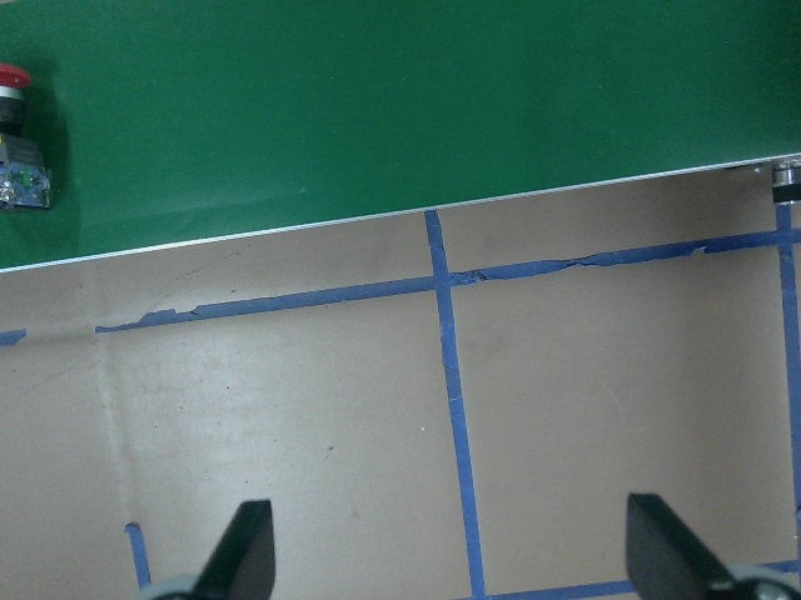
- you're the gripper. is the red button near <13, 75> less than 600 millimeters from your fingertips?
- Yes.
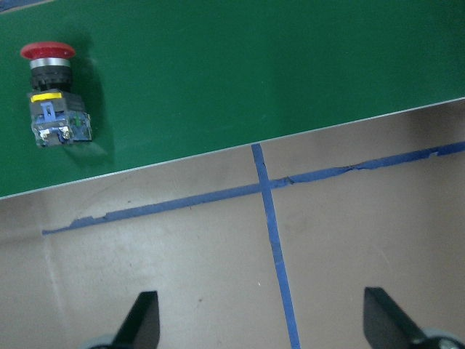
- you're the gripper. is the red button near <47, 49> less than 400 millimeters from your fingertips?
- Yes.
